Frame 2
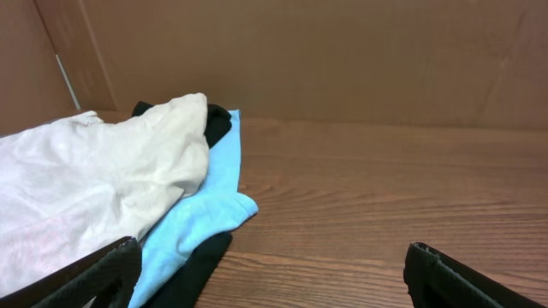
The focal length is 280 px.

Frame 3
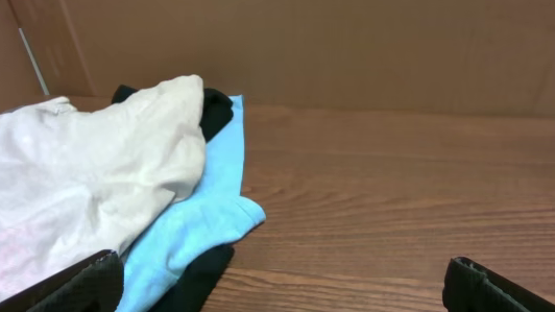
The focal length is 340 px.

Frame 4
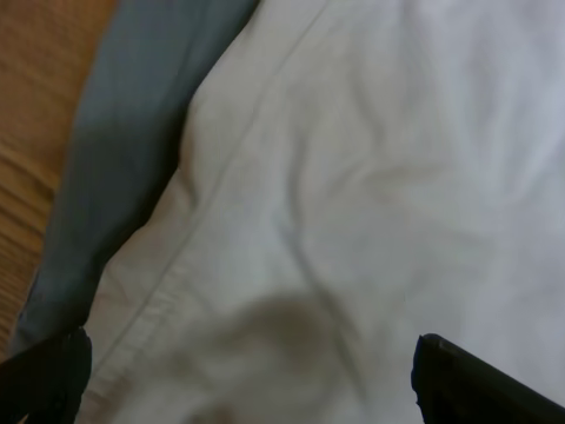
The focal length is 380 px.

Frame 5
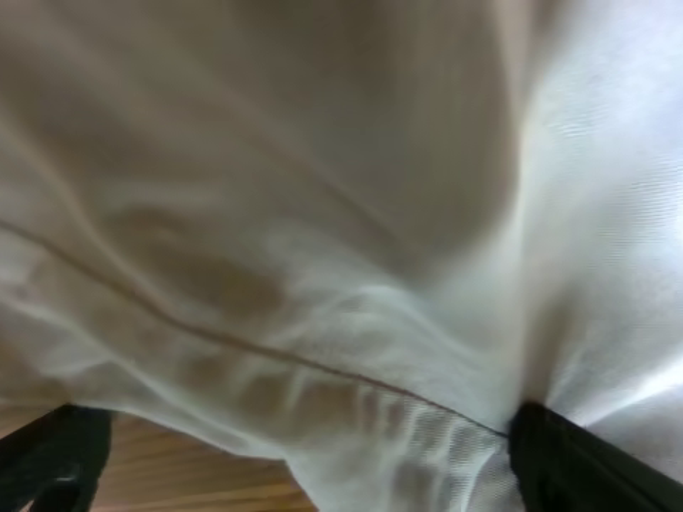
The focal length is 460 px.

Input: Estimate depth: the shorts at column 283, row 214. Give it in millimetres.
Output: Estimated at 64 mm.
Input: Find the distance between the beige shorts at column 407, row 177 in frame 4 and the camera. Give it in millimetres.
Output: Close to 145 mm.
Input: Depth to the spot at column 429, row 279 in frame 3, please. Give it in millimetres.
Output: Roughly 293 mm from the viewpoint.
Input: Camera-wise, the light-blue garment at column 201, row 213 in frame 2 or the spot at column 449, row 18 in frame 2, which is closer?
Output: It's the light-blue garment at column 201, row 213 in frame 2.
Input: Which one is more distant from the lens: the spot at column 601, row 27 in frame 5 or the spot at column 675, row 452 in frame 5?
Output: That's the spot at column 675, row 452 in frame 5.
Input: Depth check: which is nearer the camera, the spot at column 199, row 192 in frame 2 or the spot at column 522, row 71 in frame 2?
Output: The nearer one is the spot at column 199, row 192 in frame 2.
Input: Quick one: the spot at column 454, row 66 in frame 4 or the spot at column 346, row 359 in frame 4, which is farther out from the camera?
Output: the spot at column 454, row 66 in frame 4
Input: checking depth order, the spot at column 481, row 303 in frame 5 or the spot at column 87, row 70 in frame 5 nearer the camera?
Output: That's the spot at column 87, row 70 in frame 5.
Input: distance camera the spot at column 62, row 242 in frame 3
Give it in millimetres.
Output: Its depth is about 253 mm.
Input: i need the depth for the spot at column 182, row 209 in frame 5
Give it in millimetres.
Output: Estimated at 63 mm.
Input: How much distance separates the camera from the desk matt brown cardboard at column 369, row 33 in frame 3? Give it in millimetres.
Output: Maybe 536 mm.
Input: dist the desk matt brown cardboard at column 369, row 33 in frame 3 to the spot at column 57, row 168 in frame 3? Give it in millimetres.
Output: About 467 mm, straight-line.
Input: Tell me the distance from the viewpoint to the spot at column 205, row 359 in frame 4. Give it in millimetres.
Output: Close to 131 mm.
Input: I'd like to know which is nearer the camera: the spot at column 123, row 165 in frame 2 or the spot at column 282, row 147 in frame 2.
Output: The spot at column 123, row 165 in frame 2 is closer to the camera.
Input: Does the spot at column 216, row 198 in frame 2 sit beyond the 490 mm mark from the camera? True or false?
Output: False
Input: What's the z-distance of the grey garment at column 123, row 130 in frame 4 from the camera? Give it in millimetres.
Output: Somewhere near 145 mm.
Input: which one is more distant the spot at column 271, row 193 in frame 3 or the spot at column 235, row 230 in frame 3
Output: The spot at column 271, row 193 in frame 3 is the more distant one.
